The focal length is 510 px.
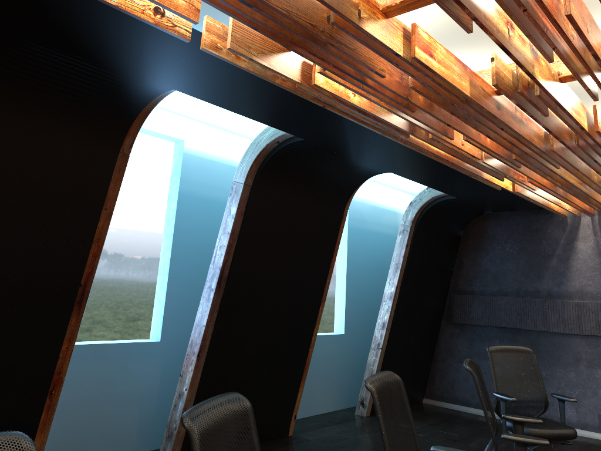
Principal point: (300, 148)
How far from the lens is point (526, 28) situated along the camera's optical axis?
2.41 meters

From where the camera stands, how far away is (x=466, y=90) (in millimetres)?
3223

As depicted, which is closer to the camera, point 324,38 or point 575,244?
point 324,38

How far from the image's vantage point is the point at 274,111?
4113 mm

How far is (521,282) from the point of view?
786 centimetres

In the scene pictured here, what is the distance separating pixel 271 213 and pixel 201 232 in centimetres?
116

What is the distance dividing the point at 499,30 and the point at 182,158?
168 inches

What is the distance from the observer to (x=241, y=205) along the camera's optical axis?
5.10m

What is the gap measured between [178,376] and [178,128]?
108 inches

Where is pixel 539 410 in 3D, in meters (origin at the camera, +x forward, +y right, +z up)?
(5.19, 2.41, -2.65)

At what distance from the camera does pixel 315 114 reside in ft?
13.6

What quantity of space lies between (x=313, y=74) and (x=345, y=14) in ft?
2.78

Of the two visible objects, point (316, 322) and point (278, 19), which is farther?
point (316, 322)

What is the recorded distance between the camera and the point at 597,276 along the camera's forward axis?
23.6 ft

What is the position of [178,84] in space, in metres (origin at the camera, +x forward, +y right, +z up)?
(3.67, -0.87, 0.46)

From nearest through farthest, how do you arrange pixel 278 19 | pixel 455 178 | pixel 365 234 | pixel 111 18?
pixel 278 19
pixel 111 18
pixel 455 178
pixel 365 234

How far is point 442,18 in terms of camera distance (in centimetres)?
361

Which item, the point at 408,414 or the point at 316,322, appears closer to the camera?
the point at 408,414

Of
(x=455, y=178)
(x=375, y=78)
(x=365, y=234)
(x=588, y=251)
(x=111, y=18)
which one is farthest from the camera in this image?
(x=365, y=234)

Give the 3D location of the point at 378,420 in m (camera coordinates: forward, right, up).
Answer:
(2.69, 0.41, -1.42)

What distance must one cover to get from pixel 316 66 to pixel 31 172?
2147 millimetres

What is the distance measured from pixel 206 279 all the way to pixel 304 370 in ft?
6.39

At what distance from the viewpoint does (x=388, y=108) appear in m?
3.57
